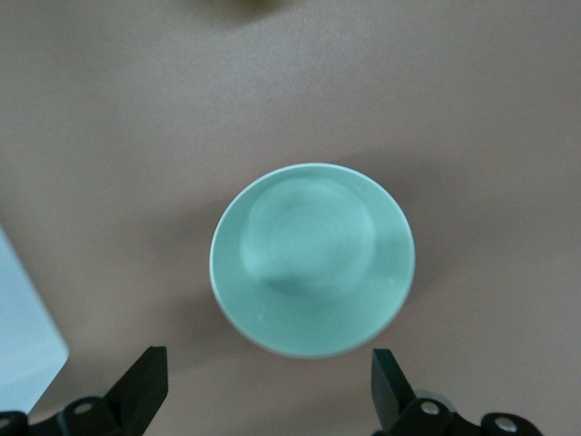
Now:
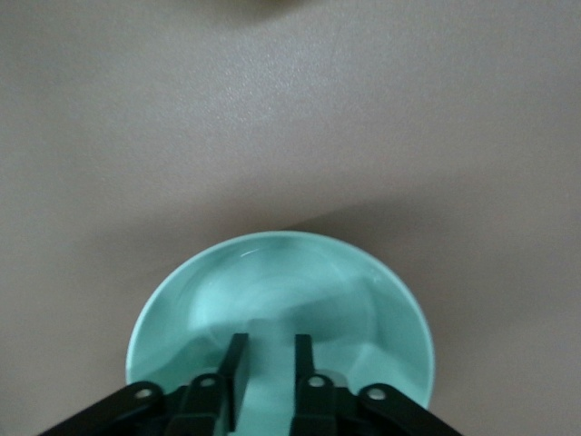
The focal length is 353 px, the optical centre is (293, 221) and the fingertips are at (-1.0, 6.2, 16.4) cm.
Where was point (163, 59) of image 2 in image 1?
[174, 52]
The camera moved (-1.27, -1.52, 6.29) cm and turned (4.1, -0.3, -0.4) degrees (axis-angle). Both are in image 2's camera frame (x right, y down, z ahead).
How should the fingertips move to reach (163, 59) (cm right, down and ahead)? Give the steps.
Same point in image 1: (174, 52)
Lens distortion: small
Without the rotation = (174, 52) rotated by (-4.1, 0.3, 0.4) degrees = (181, 82)
Parallax in y = 82 - 59 = 23 px
Pixels from centre = 82 - 221 = -139 px
Depth = (focal length * move down - pixels from centre * move ahead) / parallax = (353 * (-1.52) - (-139) * 6.29) / 23 = (-536.56 - (-874.31)) / 23 = 337.75 / 23 = 14.7 cm
Right of the camera = (x - centre x) * depth / focal length = (163 - 293) * 14.7 / 353 = -5.4 cm
Down from the camera = (y - centre y) * depth / focal length = (59 - 221) * 14.7 / 353 = -6.7 cm
From the fingertips = (right, down, depth) - fingertips = (-5.4, -6.7, 14.7) - (-1.0, 6.2, 16.4) = (-4.4, -12.9, -1.7) cm
Would the fingertips close on that exact spot? no
